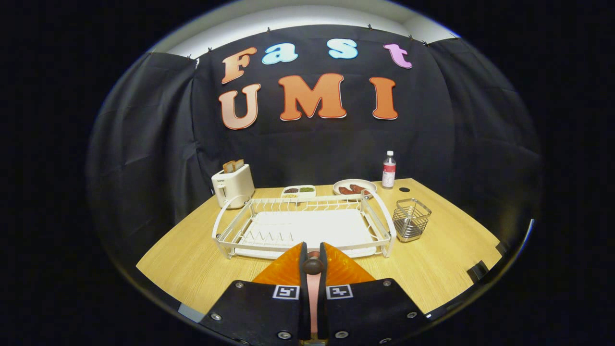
the dish rack at (x=230, y=226) camera depth ... 32.1 centimeters.
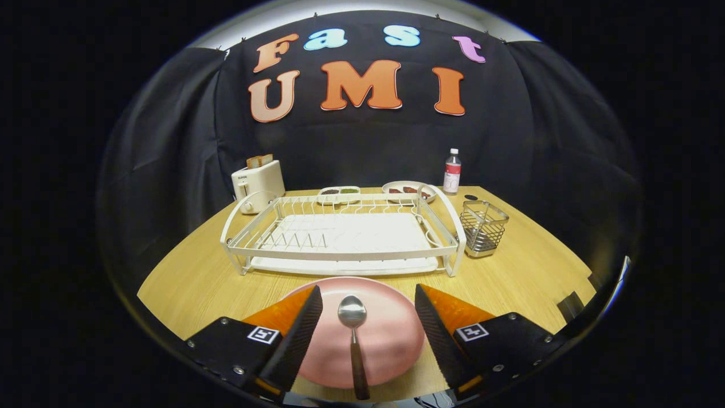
the little tray at (x=339, y=199) camera depth ... 46.9 centimeters.
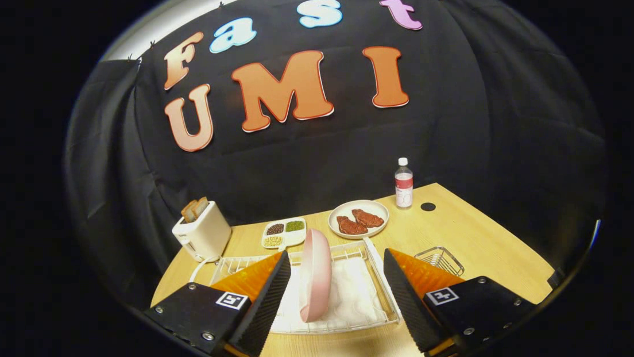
point (x=296, y=37) camera depth ... 50.9 centimeters.
